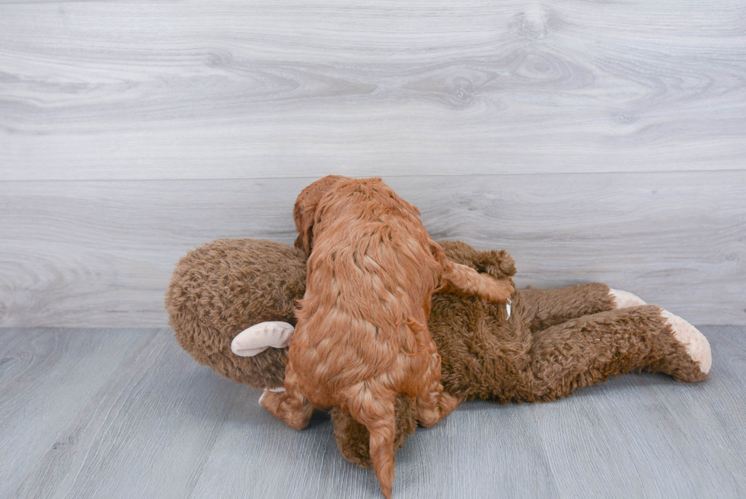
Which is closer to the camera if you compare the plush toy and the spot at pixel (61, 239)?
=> The plush toy
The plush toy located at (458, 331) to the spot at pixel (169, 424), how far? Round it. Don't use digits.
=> Thirty-six centimetres
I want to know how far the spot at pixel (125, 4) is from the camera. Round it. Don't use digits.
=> Eighty-three centimetres
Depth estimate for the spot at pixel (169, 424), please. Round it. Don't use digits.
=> Seventy-seven centimetres
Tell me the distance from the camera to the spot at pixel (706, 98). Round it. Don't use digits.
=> Eighty-three centimetres
